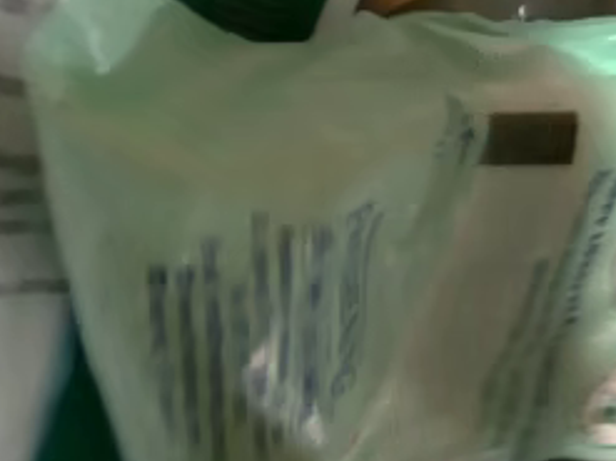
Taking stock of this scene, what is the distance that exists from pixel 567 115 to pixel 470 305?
0.024 m

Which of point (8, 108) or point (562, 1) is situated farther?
point (562, 1)

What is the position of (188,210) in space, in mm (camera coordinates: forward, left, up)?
(69, 10, 2)

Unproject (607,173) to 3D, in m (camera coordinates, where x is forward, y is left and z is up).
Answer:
(0.095, -0.034, 0.006)

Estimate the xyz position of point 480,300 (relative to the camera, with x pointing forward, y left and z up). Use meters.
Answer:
(0.098, -0.020, -0.008)

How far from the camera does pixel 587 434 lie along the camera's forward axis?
0.107 meters

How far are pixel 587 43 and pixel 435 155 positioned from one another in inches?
1.05

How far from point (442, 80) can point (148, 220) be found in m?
0.036

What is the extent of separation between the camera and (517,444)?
0.108 m

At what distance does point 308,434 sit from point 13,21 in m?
0.051

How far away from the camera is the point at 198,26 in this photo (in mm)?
86

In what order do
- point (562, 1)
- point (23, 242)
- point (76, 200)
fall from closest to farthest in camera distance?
1. point (76, 200)
2. point (23, 242)
3. point (562, 1)

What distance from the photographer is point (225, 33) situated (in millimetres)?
90

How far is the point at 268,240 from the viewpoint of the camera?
0.072 meters

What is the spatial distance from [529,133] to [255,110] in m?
0.033

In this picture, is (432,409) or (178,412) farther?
(432,409)

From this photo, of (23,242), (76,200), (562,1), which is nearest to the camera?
(76,200)

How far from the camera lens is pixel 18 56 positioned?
0.270ft

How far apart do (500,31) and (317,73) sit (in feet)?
0.082

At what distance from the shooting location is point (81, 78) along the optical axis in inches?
2.94

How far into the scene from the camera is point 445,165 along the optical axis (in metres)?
0.086

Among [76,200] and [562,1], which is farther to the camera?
[562,1]

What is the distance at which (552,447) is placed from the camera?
10.8cm
